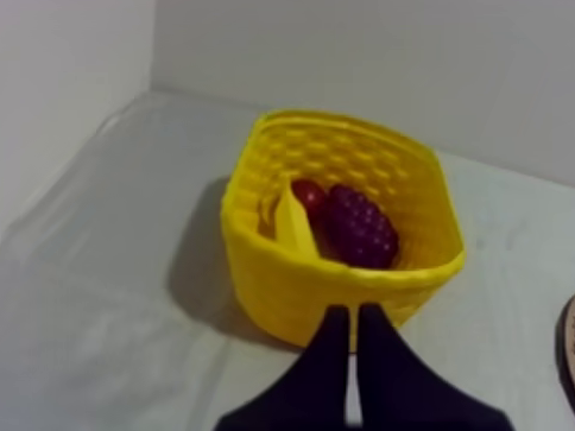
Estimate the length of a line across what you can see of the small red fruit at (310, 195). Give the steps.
True span: about 4.3 cm
Edges: (301, 179), (321, 212)
Apparent span = sqrt((321 - 301)^2 + (212 - 179)^2) = 39 px
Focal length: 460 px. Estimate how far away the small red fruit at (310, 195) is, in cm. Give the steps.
Distance from the camera = focal length * true span / apparent span = 460 * 4.3 / 39 = 50.7 cm
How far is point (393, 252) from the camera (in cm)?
45.8
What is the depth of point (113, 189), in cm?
50.8
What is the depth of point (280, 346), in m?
0.38
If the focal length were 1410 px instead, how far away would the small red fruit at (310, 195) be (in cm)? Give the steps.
Distance from the camera = focal length * true span / apparent span = 1410 * 4.3 / 39 = 155.5 cm
